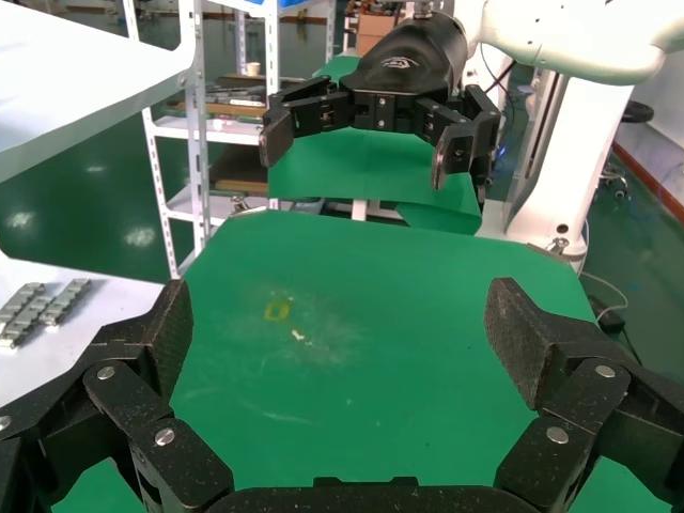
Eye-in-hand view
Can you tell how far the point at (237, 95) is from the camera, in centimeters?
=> 176.3 centimeters
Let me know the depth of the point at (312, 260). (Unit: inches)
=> 29.0 inches
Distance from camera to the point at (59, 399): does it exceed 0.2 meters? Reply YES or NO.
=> NO
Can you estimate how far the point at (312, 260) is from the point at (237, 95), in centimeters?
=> 125.3 centimeters
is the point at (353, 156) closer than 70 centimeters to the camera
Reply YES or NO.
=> NO
